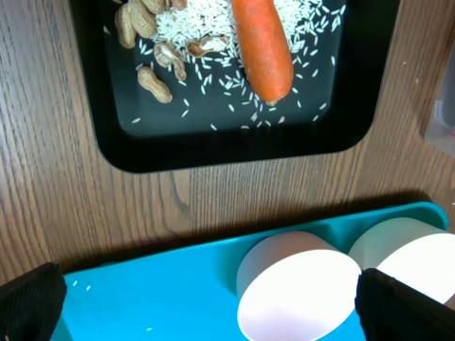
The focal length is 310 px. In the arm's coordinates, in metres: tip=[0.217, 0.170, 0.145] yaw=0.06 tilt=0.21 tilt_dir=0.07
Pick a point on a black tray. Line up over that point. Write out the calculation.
Black tray: pixel (171, 142)
Spot straight below the gripper: (167, 129)
Offset right in the picture ≈ 0.002 m
Offset up in the picture ≈ -0.009 m
Picture right, in the arm's axes = (cos(yaw), sin(yaw)) = (cos(0.06), sin(0.06)) = (0.998, 0.060)
Picture up, in the arm's axes = (-sin(yaw), cos(yaw)) = (-0.060, 0.998)
Move = offset right * picture right + offset up * picture up = 0.002 * (0.998, 0.060) + (-0.009) * (-0.060, 0.998) = (0.003, -0.009) m
Goal = tip + move = (0.217, 0.170) + (0.003, -0.009) = (0.220, 0.161) m
Length of the move = sqrt(0.003^2 + (-0.009)^2) = 0.009 m
Lined up before the move (within 0.02 m)? 0.009 < 0.02, so yes
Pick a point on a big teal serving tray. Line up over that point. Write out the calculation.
Big teal serving tray: pixel (158, 296)
Spot straight below the gripper: (167, 129)
Offset right in the picture ≈ -0.017 m
Offset up in the picture ≈ -0.170 m
Picture right, in the arm's axes = (cos(yaw), sin(yaw)) = (cos(0.06), sin(0.06)) = (0.998, 0.060)
Picture up, in the arm's axes = (-sin(yaw), cos(yaw)) = (-0.060, 0.998)
Move = offset right * picture right + offset up * picture up = -0.017 * (0.998, 0.060) + (-0.170) * (-0.060, 0.998) = (-0.007, -0.171) m
Goal = tip + move = (0.217, 0.170) + (-0.007, -0.171) = (0.210, -0.001) m
Length of the move = sqrt((-0.007)^2 + (-0.171)^2) = 0.171 m
Lined up before the move (within 0.02 m)? 0.171 >= 0.02, so no
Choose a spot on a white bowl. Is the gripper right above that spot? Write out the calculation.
White bowl: pixel (422, 255)
Spot straight below the gripper: (167, 129)
Offset right in the picture ≈ 0.223 m
Offset up in the picture ≈ -0.119 m
Picture right, in the arm's axes = (cos(yaw), sin(yaw)) = (cos(0.06), sin(0.06)) = (0.998, 0.060)
Picture up, in the arm's axes = (-sin(yaw), cos(yaw)) = (-0.060, 0.998)
Move = offset right * picture right + offset up * picture up = 0.223 * (0.998, 0.060) + (-0.119) * (-0.060, 0.998) = (0.230, -0.105) m
Goal = tip + move = (0.217, 0.170) + (0.230, -0.105) = (0.447, 0.065) m
Length of the move = sqrt(0.230^2 + (-0.105)^2) = 0.253 m
Lined up (within 0.02 m)? 0.253 >= 0.02, so no
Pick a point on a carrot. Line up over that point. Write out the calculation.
Carrot: pixel (263, 44)
Spot straight below the gripper: (167, 129)
Offset right in the picture ≈ 0.060 m
Offset up in the picture ≈ 0.061 m
Picture right, in the arm's axes = (cos(yaw), sin(yaw)) = (cos(0.06), sin(0.06)) = (0.998, 0.060)
Picture up, in the arm's axes = (-sin(yaw), cos(yaw)) = (-0.060, 0.998)
Move = offset right * picture right + offset up * picture up = 0.060 * (0.998, 0.060) + 0.061 * (-0.060, 0.998) = (0.056, 0.064) m
Goal = tip + move = (0.217, 0.170) + (0.056, 0.064) = (0.273, 0.234) m
Length of the move = sqrt(0.056^2 + 0.064^2) = 0.085 m
Lined up before the move (within 0.02 m)? 0.085 >= 0.02, so no
